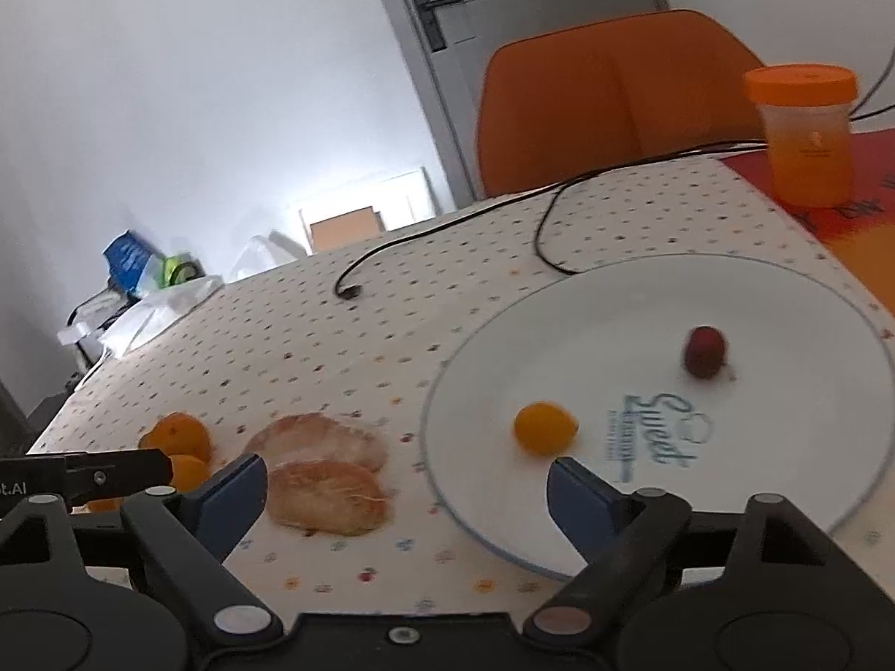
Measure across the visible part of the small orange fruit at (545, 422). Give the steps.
Physical span: about 2.5 cm
Endpoints: (539, 456), (550, 402)
Span in pixels = sqrt((550 - 539)^2 + (456 - 402)^2) = 55 px
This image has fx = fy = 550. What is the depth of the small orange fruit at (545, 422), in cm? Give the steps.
Distance from the camera = focal length * physical span / span in pixels = 550 * 2.5 / 55 = 25.0 cm
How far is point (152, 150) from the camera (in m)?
1.818
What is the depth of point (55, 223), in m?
1.989
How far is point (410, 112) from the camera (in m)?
1.698
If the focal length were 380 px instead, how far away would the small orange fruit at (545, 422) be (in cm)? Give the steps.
Distance from the camera = focal length * physical span / span in pixels = 380 * 2.5 / 55 = 17.3 cm
